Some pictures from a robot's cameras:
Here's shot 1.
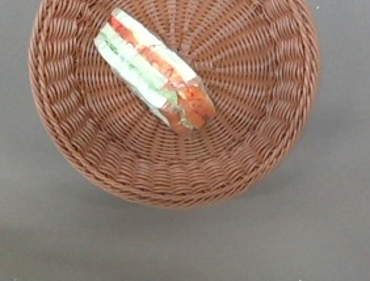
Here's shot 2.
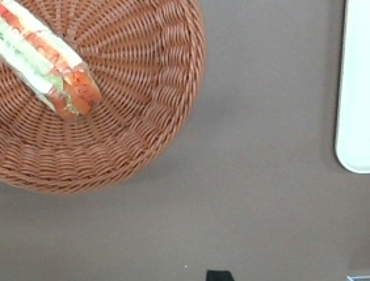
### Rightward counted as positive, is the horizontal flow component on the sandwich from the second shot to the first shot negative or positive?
Positive.

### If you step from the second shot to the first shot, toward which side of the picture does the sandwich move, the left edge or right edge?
Right edge.

